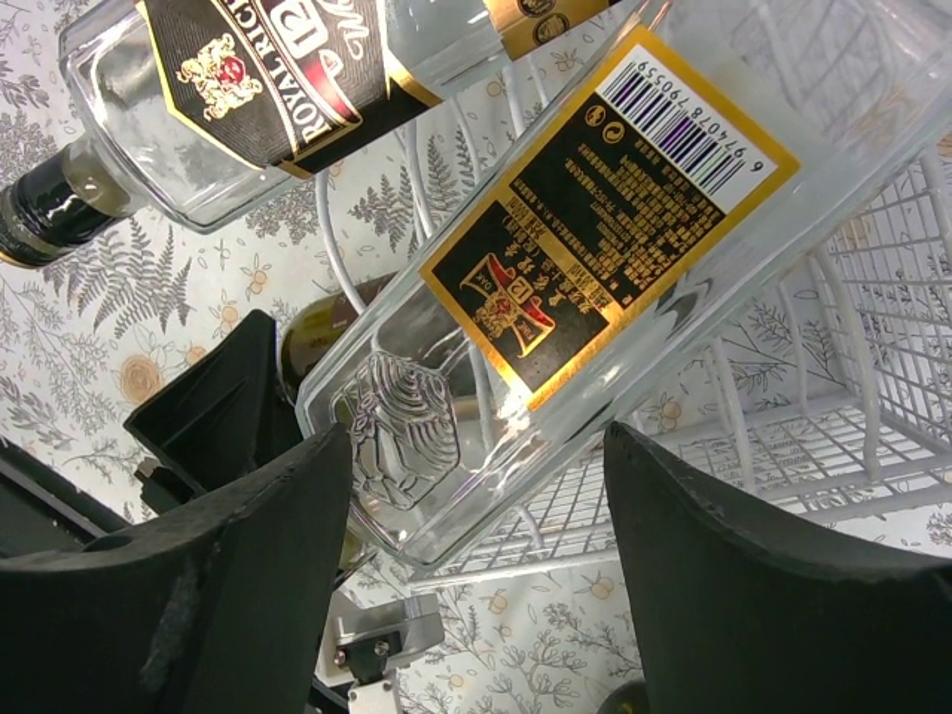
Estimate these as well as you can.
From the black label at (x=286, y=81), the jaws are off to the right as seen in the photo.
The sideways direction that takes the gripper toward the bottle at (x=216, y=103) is left.
